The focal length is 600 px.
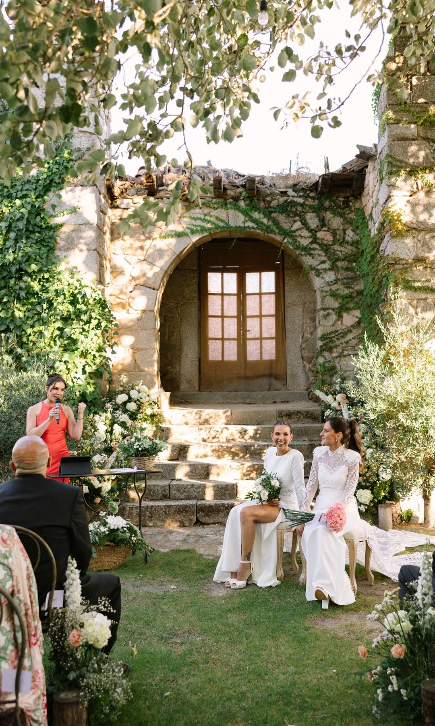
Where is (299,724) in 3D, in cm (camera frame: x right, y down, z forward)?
(34, 152, 250)

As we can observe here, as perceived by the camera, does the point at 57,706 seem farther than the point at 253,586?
No

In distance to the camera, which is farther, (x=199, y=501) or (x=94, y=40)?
(x=199, y=501)

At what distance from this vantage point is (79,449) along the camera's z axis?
6387mm

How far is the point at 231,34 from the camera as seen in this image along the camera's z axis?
321 cm

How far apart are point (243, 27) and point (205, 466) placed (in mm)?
4793

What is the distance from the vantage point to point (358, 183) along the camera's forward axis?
823 cm

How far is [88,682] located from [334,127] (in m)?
3.34

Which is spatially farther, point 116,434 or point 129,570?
point 116,434

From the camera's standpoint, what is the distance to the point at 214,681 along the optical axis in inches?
115

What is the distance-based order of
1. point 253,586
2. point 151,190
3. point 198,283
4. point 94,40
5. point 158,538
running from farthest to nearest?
point 198,283 > point 151,190 > point 158,538 > point 253,586 > point 94,40

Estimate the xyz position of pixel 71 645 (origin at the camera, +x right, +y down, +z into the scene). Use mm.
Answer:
(-580, 1120, 2365)

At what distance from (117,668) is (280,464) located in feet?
8.46

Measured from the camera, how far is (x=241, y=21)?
3.33 meters

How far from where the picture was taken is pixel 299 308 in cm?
1039

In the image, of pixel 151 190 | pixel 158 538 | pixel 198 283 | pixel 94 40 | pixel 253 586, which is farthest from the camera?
pixel 198 283

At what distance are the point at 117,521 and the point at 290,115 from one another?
343 cm

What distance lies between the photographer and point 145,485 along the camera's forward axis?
603 centimetres

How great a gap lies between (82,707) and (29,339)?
18.6 ft

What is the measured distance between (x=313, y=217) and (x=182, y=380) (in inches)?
144

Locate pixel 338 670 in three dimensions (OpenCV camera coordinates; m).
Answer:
(0.61, 1.55, 3.00)

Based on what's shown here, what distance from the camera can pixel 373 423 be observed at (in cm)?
605

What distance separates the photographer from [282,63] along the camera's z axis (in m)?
3.03
